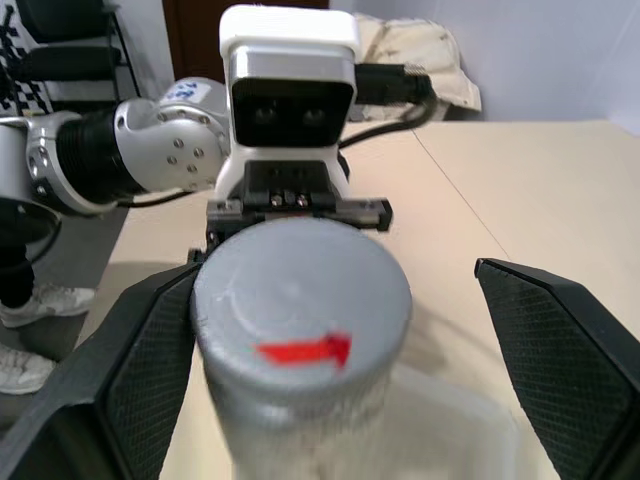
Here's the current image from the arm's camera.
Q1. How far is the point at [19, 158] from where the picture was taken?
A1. About 24.5 centimeters from the camera.

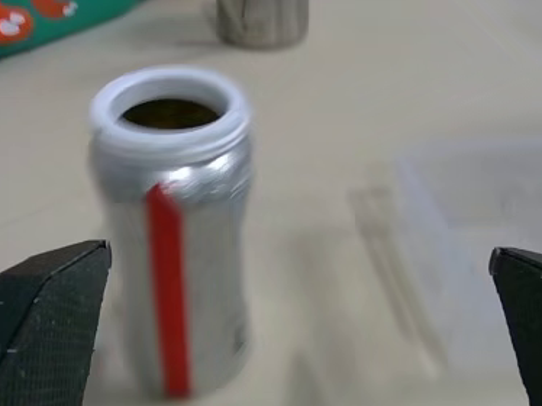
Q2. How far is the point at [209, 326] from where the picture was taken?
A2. About 19.1 centimeters from the camera.

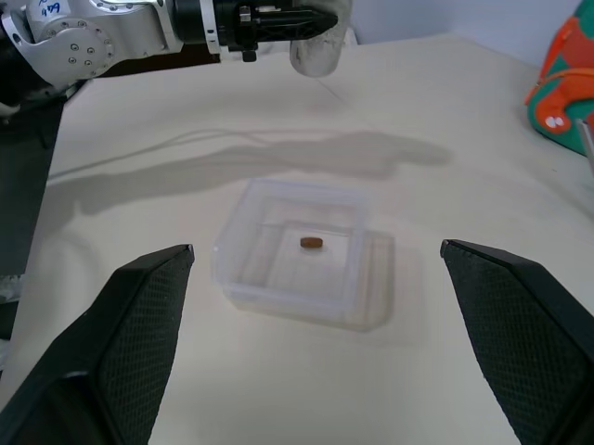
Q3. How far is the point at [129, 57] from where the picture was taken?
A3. About 31.8 centimeters from the camera.

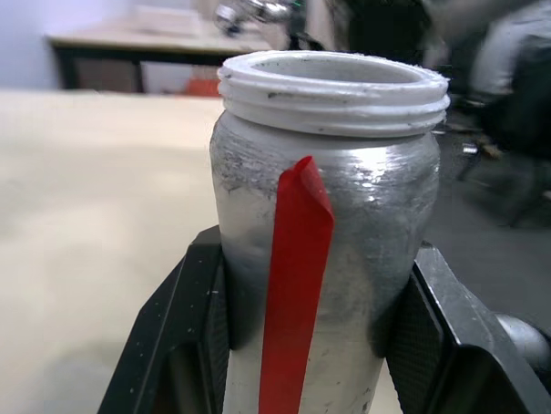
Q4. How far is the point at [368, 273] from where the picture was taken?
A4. About 6.3 centimeters from the camera.

